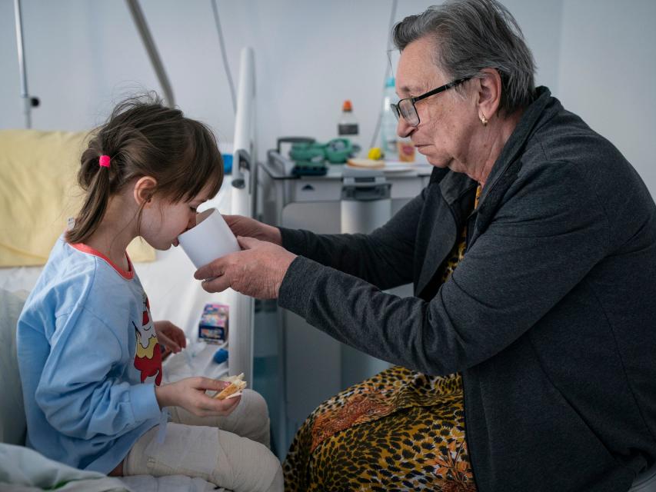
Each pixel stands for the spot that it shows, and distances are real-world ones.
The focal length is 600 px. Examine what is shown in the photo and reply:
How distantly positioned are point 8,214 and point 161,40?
3.17 ft

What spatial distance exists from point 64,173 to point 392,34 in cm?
113

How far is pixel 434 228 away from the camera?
1.29 m

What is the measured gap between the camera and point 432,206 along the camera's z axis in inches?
53.2

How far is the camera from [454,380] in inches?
46.8

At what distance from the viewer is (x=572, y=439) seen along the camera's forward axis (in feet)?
3.15

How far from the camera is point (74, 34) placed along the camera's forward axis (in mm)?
2242

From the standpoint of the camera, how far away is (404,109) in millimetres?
1125

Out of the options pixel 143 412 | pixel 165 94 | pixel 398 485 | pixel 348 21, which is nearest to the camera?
pixel 143 412

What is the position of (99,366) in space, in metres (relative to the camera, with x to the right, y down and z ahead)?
(-0.33, 0.17, 0.86)

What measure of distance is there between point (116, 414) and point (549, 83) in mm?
2286

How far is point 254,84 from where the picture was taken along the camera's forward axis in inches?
72.9

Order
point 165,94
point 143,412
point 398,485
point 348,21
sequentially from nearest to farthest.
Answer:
point 143,412 → point 398,485 → point 165,94 → point 348,21

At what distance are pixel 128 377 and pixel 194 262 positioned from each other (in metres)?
0.22

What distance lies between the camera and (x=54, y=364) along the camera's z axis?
87 centimetres

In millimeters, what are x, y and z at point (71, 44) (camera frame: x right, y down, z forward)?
(-952, -750, 2250)

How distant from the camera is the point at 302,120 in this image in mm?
2542

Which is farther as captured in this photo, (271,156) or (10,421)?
(271,156)

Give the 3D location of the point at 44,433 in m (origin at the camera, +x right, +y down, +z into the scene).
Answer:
(-0.44, 0.29, 0.93)

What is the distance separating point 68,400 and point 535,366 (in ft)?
2.33

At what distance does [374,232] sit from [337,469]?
0.57 metres

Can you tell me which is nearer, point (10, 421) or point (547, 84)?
point (10, 421)

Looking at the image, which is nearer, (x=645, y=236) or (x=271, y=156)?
(x=645, y=236)
